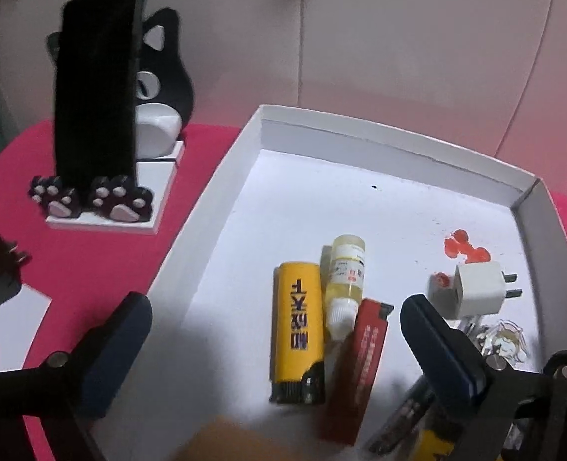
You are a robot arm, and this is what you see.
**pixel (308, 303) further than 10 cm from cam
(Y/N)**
Y

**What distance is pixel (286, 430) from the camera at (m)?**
0.13 m

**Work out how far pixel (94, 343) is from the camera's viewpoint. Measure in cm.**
7 cm

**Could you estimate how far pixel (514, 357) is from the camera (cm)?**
14 cm

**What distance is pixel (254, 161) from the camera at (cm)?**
23 cm

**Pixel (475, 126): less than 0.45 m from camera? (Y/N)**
Y

